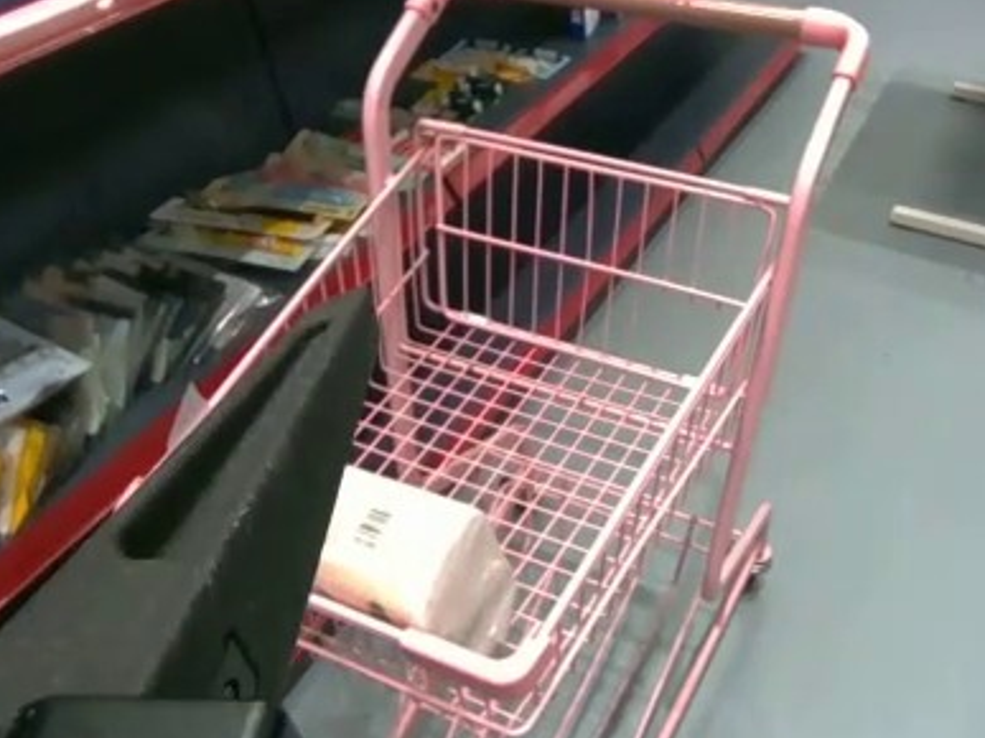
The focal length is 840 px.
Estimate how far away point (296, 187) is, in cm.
114.5
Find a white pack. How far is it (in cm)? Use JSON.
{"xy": [405, 563], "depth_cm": 48.1}
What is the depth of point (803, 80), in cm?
227.1
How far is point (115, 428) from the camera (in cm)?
87.0
